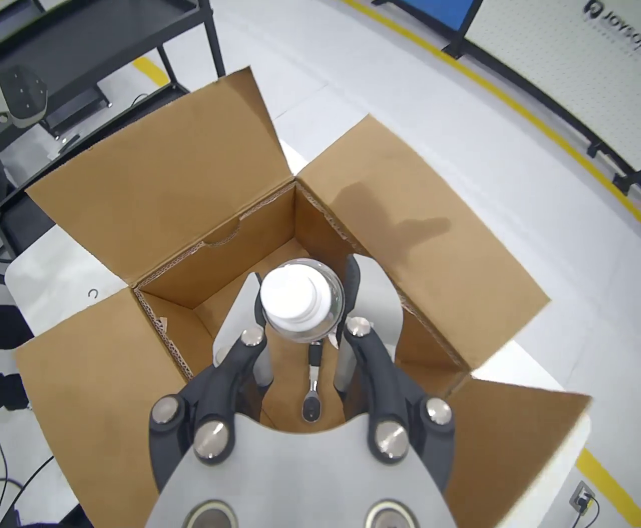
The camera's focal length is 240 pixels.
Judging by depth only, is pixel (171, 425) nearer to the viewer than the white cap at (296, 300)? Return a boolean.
true
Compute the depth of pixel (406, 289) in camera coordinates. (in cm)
26.2 centimetres
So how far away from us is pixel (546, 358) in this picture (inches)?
42.1 inches
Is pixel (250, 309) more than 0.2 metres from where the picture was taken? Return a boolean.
false
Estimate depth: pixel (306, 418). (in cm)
34.6 centimetres
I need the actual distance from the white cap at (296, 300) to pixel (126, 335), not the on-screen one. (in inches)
9.0 inches
